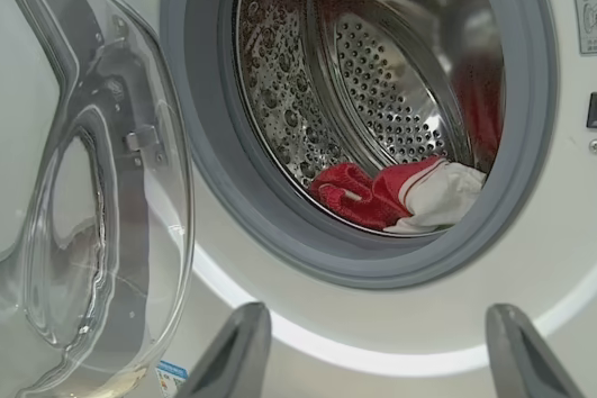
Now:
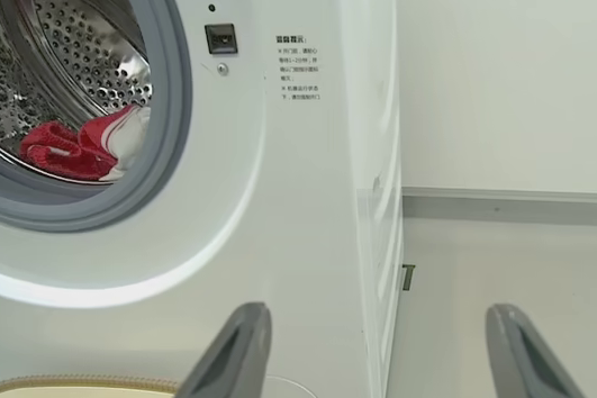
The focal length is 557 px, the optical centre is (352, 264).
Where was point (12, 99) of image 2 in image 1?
[301, 126]
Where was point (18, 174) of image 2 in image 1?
[310, 214]
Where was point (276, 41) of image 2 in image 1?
out of view
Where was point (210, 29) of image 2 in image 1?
out of view
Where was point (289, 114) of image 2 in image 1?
out of view
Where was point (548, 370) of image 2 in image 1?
on the gripper
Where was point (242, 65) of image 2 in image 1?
out of view
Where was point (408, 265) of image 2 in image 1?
out of view
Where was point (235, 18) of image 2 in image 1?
out of view
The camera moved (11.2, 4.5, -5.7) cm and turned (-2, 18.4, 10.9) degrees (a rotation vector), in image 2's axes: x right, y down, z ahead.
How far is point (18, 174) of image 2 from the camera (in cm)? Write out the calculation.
Same point in image 1: (310, 214)
Lens distortion: small
Corrected for the turn = (310, 214) rotated by (2, -18.4, -10.9) degrees = (108, 217)
Disparity in x = 108 - 18 = 90 px
Pixels from centre = 108 - 352 = -244 px
Depth = (focal length · move right - pixels from centre · move ahead) / disparity = (557 · 11.2 - (-244) · (-5.7)) / 90 = (6238.4 - 1390.8) / 90 = 4847.6 / 90 = 53.9 cm
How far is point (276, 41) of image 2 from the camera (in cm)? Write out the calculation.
Same point in image 1: out of view, so can't triangulate
Depth by eye ≈ 37.0 cm
